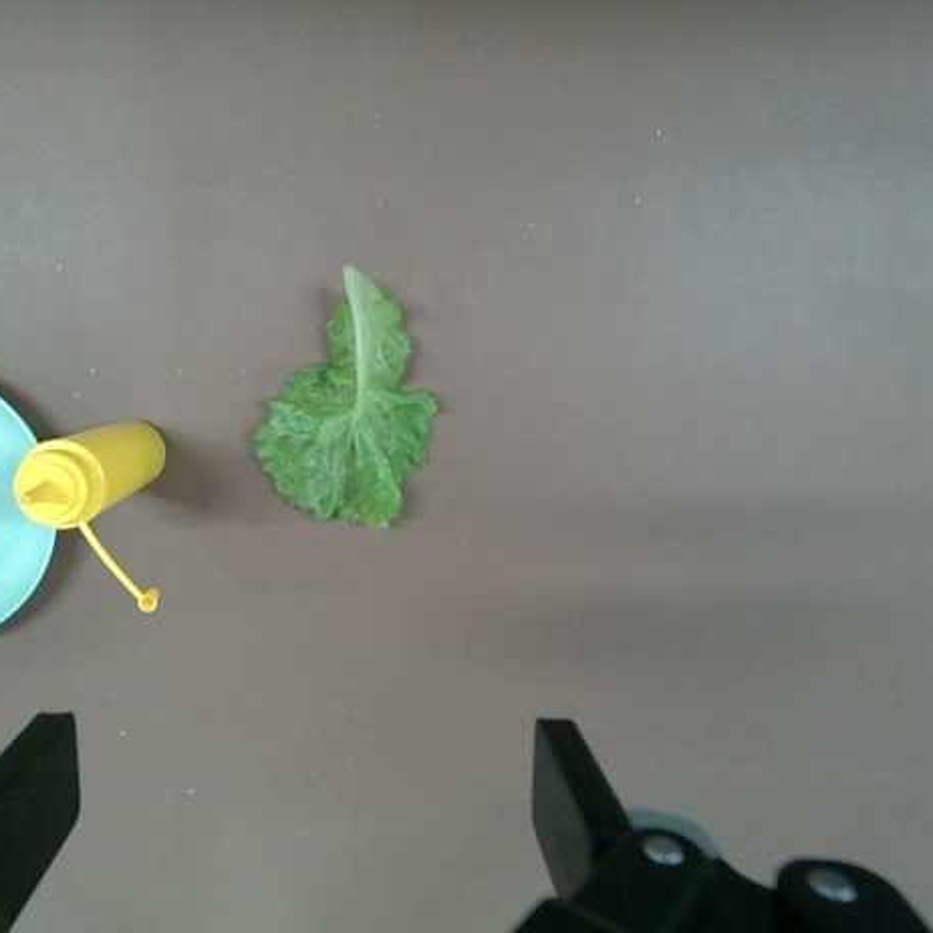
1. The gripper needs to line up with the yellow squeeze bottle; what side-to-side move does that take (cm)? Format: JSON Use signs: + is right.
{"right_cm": -13.1}
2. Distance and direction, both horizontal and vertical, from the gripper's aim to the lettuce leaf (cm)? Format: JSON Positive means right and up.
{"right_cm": 0.1, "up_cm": 2.7}
